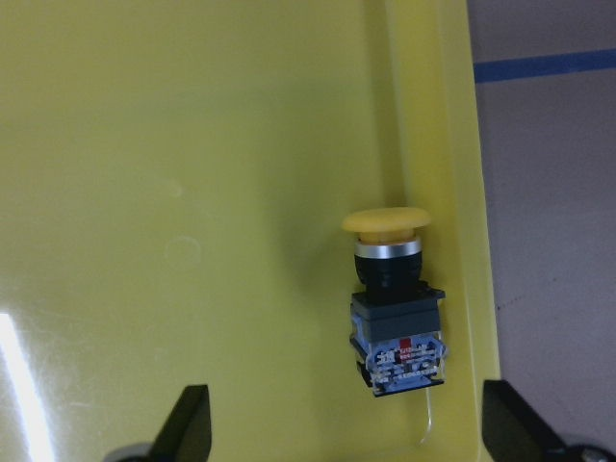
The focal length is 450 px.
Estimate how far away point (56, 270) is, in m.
0.19
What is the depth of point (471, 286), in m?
0.19
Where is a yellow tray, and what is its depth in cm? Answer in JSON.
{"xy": [191, 144], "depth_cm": 19.8}
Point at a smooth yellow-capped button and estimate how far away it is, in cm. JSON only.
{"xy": [390, 225], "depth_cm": 18.4}
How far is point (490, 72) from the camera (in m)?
0.22
